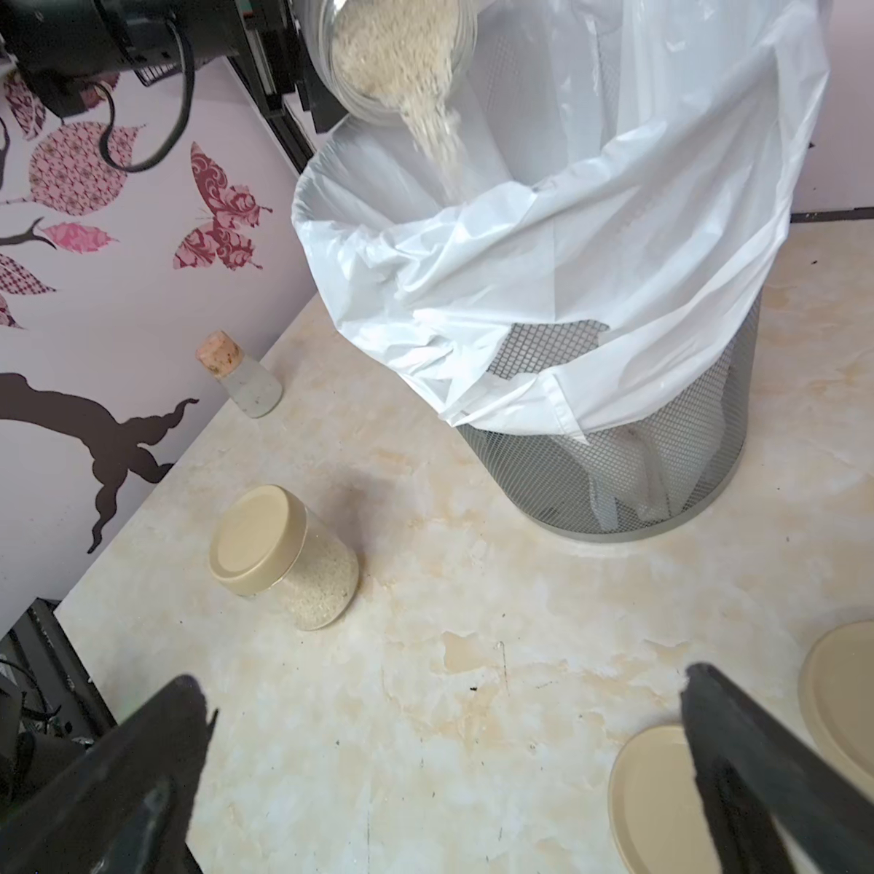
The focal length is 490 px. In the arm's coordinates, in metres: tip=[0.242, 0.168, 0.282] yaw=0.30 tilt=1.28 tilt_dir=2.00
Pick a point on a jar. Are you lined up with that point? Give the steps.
Jar: at (280, 556)
Going straight down, the gripper lands at: (649, 866)
Offset right in the picture ≈ -0.212 m
Offset up in the picture ≈ 0.168 m
Picture right, in the arm's axes = (cos(yaw), sin(yaw)) = (cos(0.30), sin(0.30)) = (0.955, 0.296)
Picture up, in the arm's axes = (-sin(yaw), cos(yaw)) = (-0.296, 0.955)
Move = offset right · picture right + offset up · picture up = -0.212 · (0.955, 0.296) + 0.168 · (-0.296, 0.955) = (-0.252, 0.098) m
Target = tip + move = (0.242, 0.168) + (-0.252, 0.098) = (-0.010, 0.266) m
Length of the move = √((-0.252)² + 0.098²) = 0.270 m
Lined up (within 0.02 m)? 0.270 ≥ 0.02, so no
